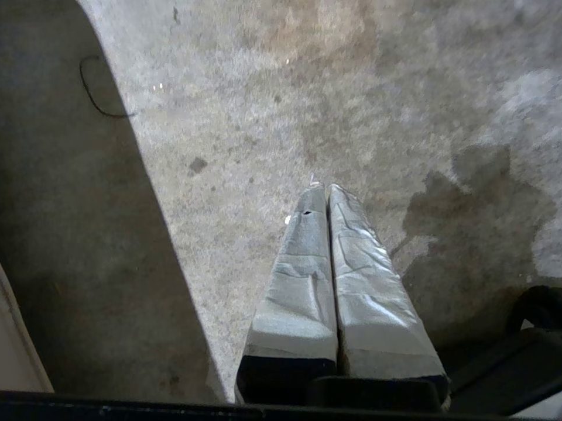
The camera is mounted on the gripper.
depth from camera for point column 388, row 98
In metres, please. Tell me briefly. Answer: 0.489 meters or so.
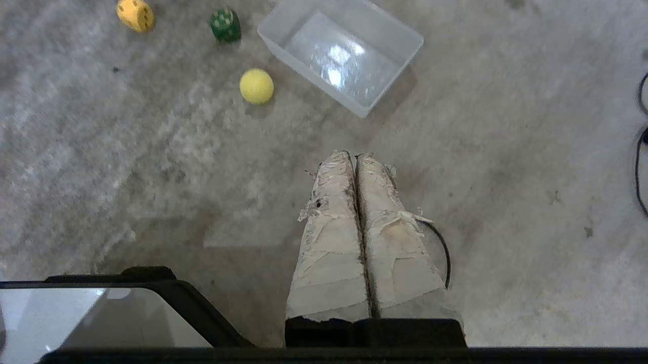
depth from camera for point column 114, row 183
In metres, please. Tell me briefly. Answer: 0.651 meters or so.
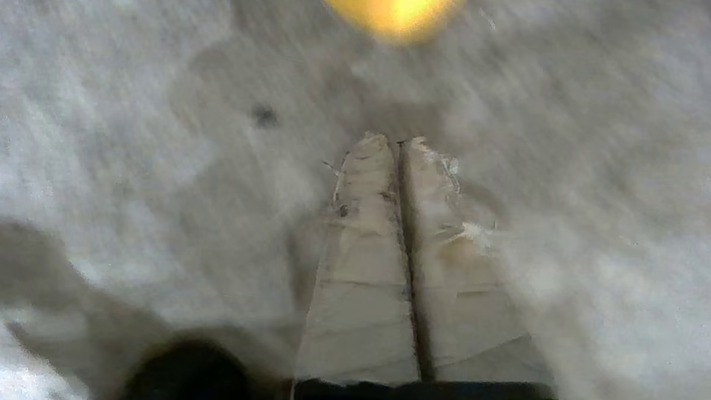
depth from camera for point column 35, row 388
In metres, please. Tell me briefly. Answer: 0.573 meters or so.
